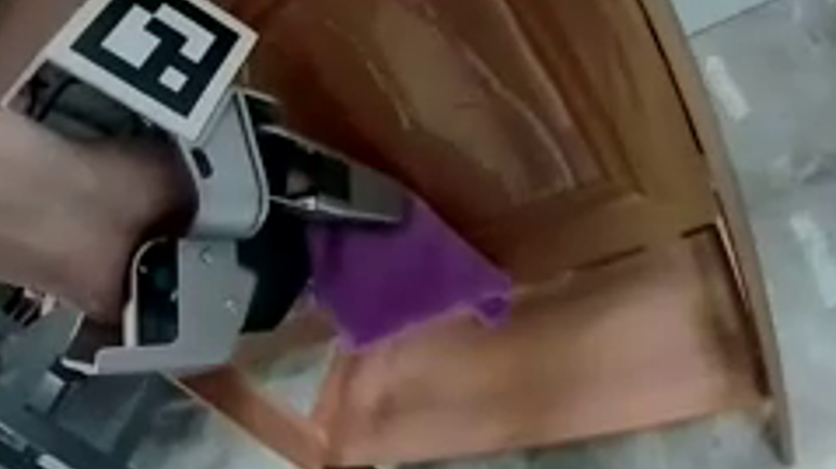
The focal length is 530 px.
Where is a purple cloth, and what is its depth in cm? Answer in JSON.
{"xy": [386, 281], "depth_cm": 28.2}
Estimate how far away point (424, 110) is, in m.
0.290
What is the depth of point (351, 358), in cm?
85.1
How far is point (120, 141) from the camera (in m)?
0.198
